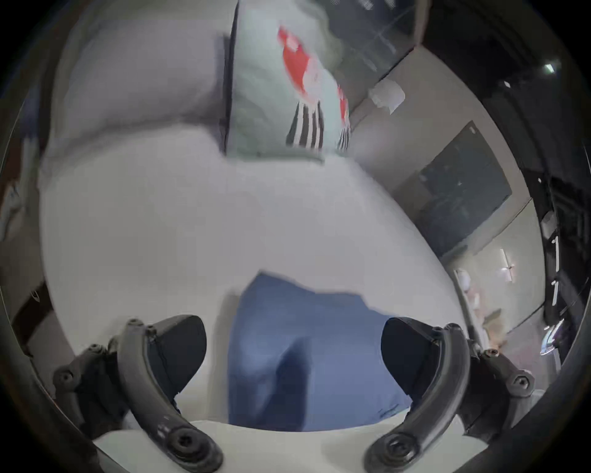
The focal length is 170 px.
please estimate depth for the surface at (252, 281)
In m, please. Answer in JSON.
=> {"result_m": 0.193}
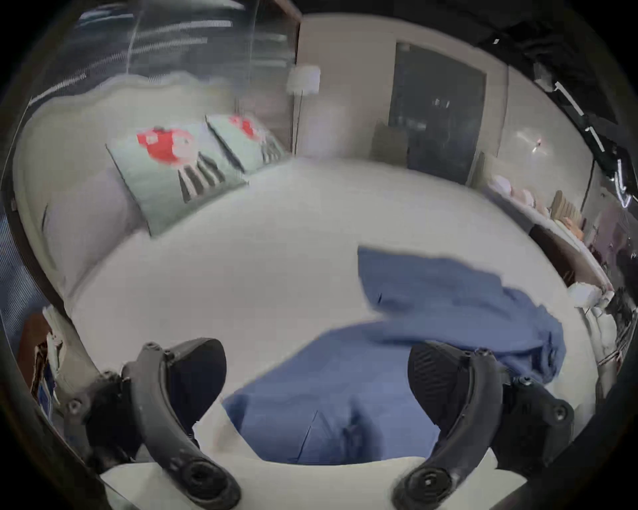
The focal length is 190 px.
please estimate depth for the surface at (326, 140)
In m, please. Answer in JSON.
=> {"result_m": 2.415}
